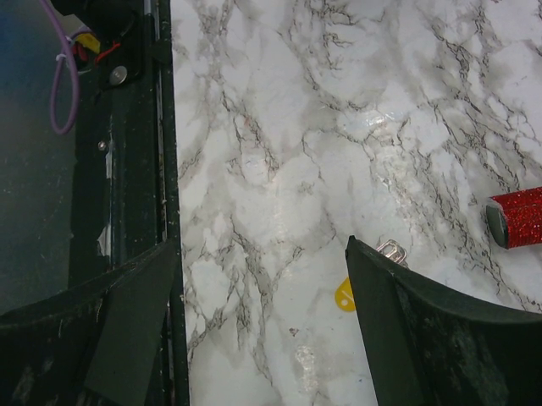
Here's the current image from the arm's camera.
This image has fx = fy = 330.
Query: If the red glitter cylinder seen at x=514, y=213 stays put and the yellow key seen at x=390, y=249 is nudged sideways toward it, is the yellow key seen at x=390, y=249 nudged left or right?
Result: Right.
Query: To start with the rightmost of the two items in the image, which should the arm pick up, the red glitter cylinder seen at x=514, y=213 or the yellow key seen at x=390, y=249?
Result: The red glitter cylinder.
